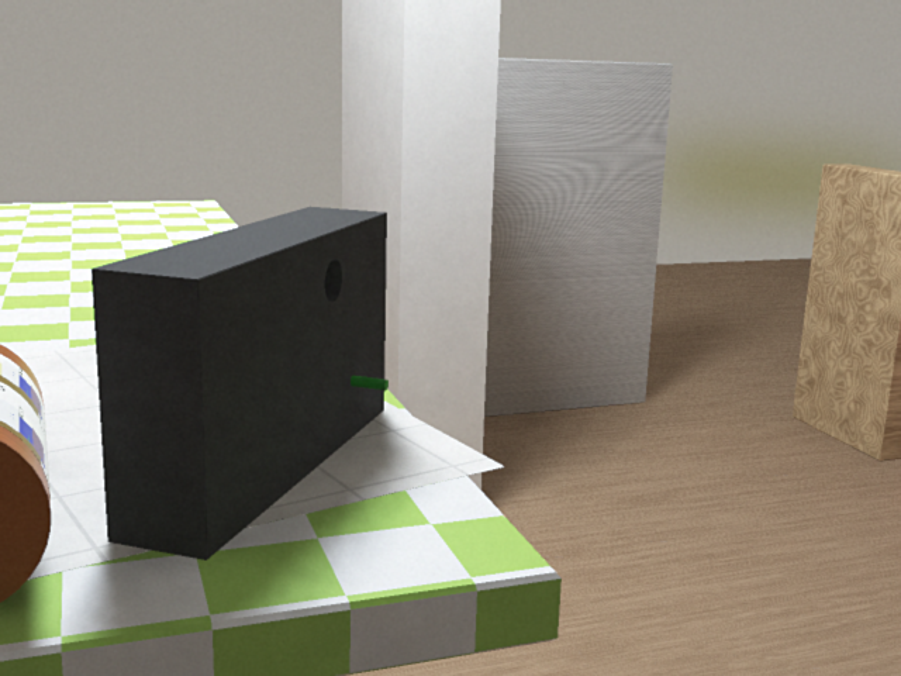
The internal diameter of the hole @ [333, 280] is 0.8 inches.
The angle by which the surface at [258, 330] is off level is 90 degrees.
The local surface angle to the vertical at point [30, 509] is 0 degrees.
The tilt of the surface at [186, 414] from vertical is 0 degrees.
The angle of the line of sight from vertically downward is 75 degrees.
